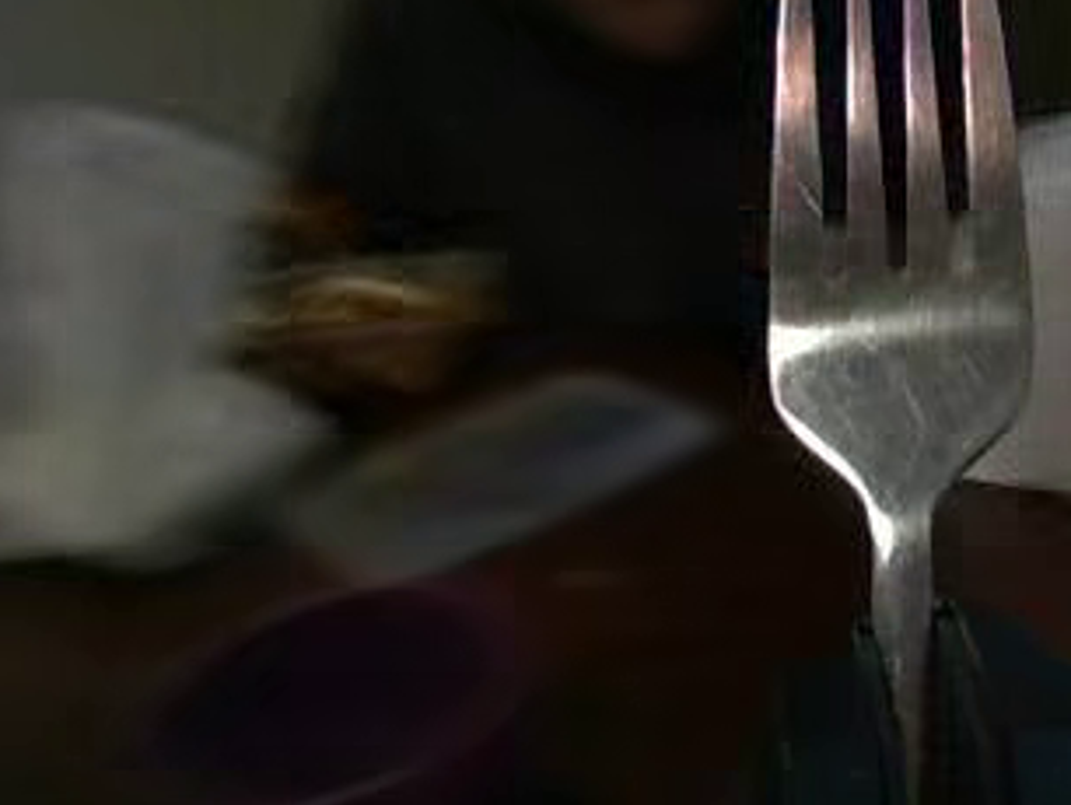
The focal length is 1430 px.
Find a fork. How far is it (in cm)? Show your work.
Location: (897, 358)
Endpoints: (771, 360), (1030, 360)
Apparent size = 1030 - 771 = 259 px
True size ≈ 2.2 cm
Distance from the camera = focal length × true size / apparent size = 1430 × 2.2 / 259 = 12.1 cm
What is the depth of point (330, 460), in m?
0.63
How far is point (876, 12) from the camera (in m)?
0.14
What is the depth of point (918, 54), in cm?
13.2
